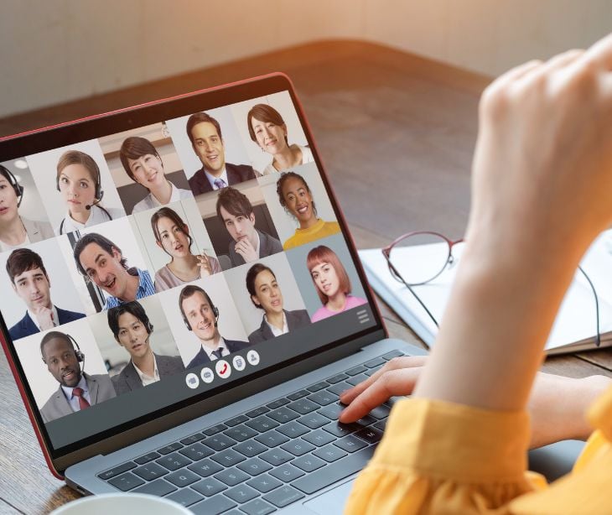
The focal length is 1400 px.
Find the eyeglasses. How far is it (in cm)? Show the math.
Position in the image: (433, 261)
Endpoints: (381, 249), (598, 308)
Size in pixels = sqrt((598 - 381)^2 + (308 - 249)^2) = 225 px
Physical size: about 17.0 cm
Distance from the camera = focal length * physical size / size in pixels = 1400 * 17.0 / 225 = 105.8 cm
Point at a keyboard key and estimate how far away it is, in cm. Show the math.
Position in the image: (334, 471)
Endpoints: (298, 488), (373, 452)
Size in pixels = sqrt((373 - 298)^2 + (488 - 452)^2) = 83 px
Physical size: about 4.6 cm
Distance from the camera = focal length * physical size / size in pixels = 1400 * 4.6 / 83 = 77.6 cm
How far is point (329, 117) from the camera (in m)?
1.422
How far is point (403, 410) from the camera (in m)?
0.615
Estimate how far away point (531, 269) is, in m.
0.602
